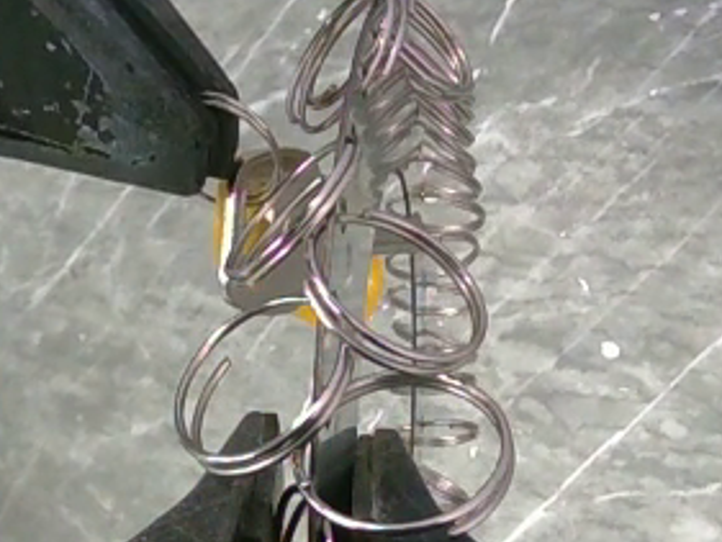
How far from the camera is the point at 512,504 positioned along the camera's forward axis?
394 millimetres

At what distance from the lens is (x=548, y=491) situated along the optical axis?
1.276 feet

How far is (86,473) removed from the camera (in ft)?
1.67

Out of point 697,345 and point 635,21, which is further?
point 635,21

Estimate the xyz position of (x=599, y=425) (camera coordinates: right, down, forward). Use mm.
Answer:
(92, 60, 387)

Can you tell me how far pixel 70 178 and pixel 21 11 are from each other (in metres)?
0.47

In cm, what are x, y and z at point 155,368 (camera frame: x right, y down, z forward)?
(-10.3, 4.9, 50.8)

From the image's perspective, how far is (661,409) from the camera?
0.38m

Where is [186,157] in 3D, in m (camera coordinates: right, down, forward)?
(-0.023, -0.015, 0.137)

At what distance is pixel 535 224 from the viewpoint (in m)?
0.43

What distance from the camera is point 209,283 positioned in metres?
0.51

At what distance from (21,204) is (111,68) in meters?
0.50

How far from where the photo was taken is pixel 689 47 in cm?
41.9

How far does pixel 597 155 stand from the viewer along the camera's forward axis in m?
0.42

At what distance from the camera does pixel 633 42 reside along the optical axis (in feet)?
1.42

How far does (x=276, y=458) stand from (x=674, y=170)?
1.047 feet

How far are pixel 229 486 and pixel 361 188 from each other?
3.9cm

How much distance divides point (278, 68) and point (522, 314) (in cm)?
19.9

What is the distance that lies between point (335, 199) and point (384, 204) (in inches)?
0.66
